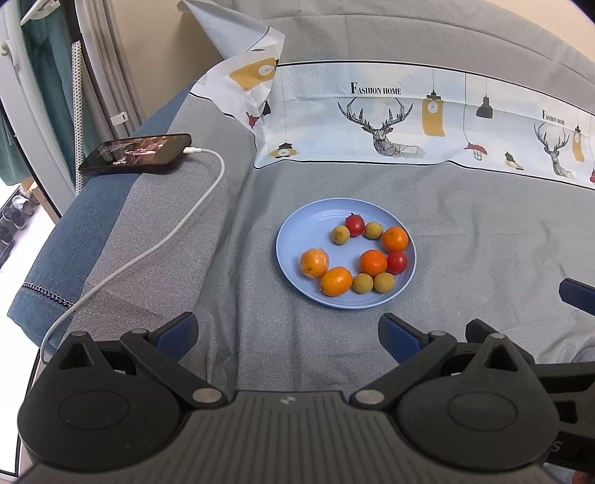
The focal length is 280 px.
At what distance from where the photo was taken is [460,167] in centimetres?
51.6

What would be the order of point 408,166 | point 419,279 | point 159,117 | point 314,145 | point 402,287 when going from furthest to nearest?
1. point 314,145
2. point 408,166
3. point 159,117
4. point 419,279
5. point 402,287

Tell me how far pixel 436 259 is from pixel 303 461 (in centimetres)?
39.9

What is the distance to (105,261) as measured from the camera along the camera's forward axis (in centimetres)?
20.1

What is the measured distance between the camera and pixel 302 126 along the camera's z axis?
638 millimetres

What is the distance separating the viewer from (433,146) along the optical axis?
0.571 m

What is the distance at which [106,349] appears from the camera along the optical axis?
0.256ft

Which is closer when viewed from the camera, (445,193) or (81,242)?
(81,242)

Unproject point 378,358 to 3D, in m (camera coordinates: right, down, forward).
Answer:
(0.100, 0.125, 0.288)

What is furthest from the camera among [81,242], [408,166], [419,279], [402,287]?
[408,166]

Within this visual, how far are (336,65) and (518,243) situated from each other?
54.4cm

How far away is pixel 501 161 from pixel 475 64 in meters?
0.264

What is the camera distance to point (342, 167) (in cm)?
53.5

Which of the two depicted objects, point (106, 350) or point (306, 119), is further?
point (306, 119)

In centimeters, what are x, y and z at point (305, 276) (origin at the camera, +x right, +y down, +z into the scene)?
(1.9, 3.6, 36.1)

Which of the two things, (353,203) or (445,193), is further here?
(445,193)

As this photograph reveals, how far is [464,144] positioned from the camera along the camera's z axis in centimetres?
56.6

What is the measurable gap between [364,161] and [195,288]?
0.446 m

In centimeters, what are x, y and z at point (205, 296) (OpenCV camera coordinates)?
(-10.8, 6.0, 33.3)

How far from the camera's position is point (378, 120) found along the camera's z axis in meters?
0.614

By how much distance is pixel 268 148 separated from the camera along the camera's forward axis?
609mm

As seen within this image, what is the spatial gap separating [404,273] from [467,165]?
37.8 cm

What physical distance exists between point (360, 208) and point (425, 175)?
0.198 metres
